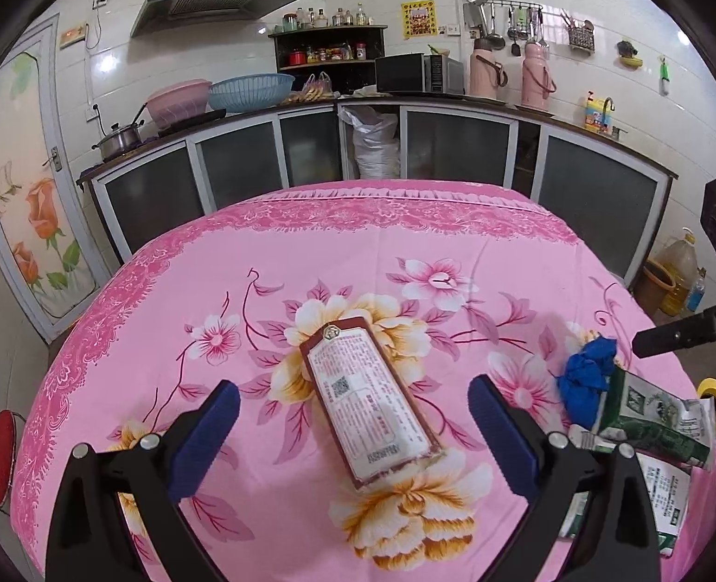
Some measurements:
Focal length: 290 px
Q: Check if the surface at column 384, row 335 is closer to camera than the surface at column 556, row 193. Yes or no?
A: Yes
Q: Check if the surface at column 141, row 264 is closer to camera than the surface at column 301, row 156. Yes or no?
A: Yes
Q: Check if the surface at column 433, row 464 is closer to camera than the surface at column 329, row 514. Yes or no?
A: No
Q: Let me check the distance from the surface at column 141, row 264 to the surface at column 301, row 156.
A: 1.360m
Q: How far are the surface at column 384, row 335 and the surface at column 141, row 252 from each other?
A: 0.451m
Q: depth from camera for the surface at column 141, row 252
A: 0.399m
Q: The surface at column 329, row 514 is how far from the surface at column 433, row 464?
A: 0.073m
